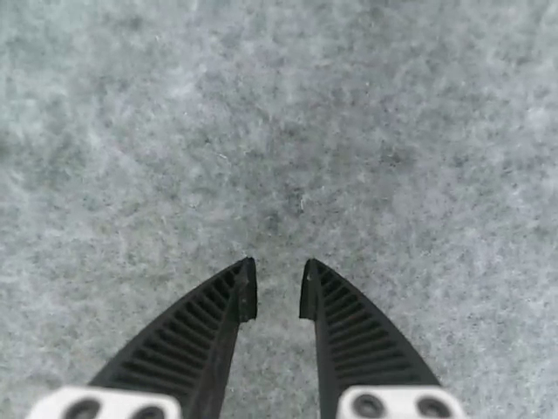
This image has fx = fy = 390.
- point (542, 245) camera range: 5.8 in
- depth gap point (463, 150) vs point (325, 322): 1.6 in
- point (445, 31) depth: 5.3 in
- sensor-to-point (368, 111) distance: 5.4 in
